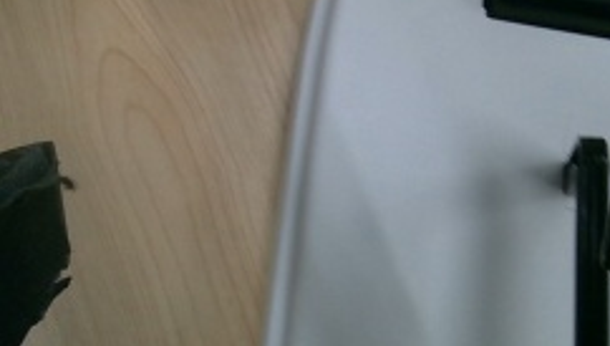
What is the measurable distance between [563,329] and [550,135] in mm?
60

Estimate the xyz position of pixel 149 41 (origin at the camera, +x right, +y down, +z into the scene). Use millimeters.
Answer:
(-55, -47, 189)

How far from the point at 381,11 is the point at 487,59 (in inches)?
1.50

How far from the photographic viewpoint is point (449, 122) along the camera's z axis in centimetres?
17.4

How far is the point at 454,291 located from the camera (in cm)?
17.0

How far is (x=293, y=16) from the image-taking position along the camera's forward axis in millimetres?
198

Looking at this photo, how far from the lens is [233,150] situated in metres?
0.189

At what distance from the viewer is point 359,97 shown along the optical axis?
0.171 m

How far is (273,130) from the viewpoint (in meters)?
0.192

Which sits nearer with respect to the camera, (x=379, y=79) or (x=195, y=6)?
(x=379, y=79)

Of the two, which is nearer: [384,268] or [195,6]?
[384,268]

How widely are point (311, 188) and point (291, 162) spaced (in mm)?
13

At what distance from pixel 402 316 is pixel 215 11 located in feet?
0.397

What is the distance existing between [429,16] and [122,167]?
0.114m

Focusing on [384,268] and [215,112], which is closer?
[384,268]

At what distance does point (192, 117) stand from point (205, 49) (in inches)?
0.99

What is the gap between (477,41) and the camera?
0.587 feet

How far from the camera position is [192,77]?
7.49 inches

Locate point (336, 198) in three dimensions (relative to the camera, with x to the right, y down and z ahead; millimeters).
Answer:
(9, 7, 166)

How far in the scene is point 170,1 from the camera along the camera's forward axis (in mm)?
192

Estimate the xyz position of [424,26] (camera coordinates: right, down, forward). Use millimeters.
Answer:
(39, -48, 177)
